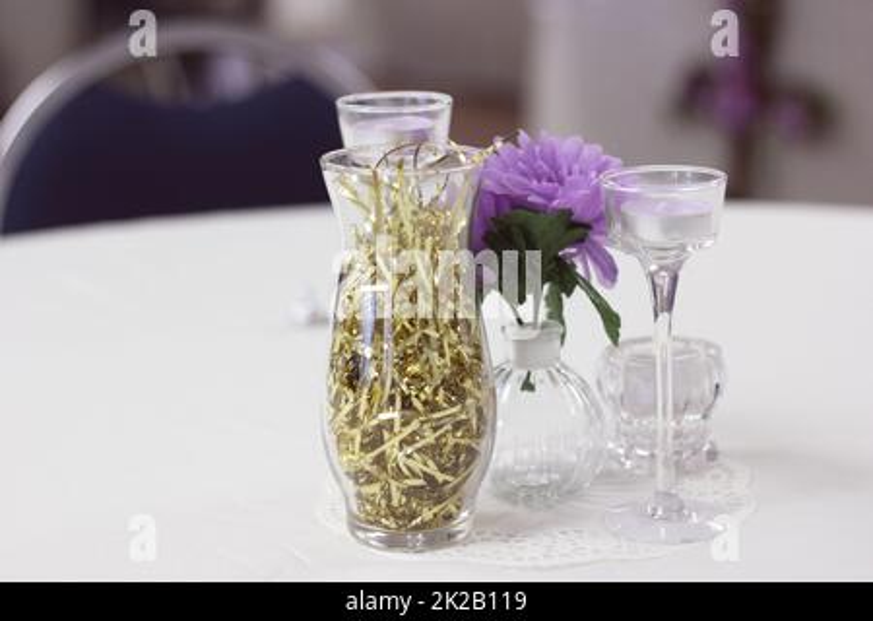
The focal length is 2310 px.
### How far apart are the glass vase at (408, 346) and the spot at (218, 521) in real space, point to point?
17 cm

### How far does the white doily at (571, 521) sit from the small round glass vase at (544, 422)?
6 cm

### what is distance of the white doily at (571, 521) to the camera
129 cm

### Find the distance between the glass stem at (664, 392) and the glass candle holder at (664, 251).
9 cm

